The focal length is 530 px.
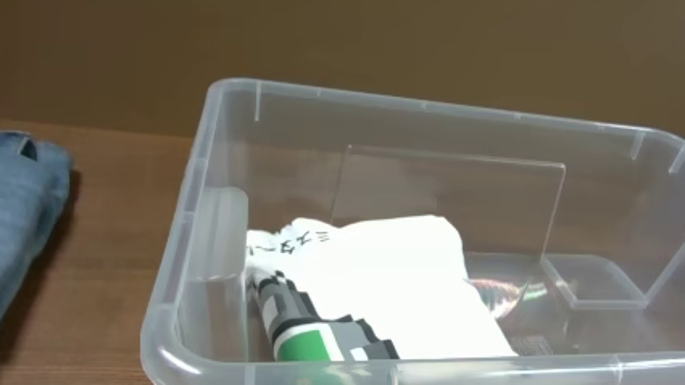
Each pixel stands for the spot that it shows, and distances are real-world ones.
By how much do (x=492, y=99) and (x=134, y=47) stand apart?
38.2 centimetres

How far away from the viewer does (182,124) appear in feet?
1.951

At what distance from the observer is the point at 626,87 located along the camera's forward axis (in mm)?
604

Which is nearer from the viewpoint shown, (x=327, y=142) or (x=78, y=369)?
(x=78, y=369)

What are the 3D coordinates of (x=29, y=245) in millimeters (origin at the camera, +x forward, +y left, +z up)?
(366, 205, -36)

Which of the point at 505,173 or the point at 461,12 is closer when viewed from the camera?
the point at 505,173

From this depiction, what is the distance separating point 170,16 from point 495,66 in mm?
340

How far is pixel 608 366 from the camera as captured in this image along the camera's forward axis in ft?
0.525

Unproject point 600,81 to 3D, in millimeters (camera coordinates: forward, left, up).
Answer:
(597, -304, 132)

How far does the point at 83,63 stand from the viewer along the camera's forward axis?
0.555 meters

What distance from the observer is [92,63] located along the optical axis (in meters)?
0.555

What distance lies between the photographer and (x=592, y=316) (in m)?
0.405

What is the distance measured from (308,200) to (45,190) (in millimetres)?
191

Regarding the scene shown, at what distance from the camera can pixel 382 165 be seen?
0.406 metres

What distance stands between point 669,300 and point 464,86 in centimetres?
31.2

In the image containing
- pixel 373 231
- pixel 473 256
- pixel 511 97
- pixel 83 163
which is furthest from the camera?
pixel 511 97

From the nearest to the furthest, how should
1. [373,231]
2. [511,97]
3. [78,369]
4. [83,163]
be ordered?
[78,369]
[373,231]
[83,163]
[511,97]

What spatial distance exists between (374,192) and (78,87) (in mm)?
343

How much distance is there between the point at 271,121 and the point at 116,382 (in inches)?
7.37

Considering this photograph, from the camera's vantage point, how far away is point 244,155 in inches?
14.83

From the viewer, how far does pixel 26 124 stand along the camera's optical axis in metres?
0.575

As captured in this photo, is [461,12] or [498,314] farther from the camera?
[461,12]

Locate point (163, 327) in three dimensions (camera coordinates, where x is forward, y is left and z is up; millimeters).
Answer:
(147, 49, -37)
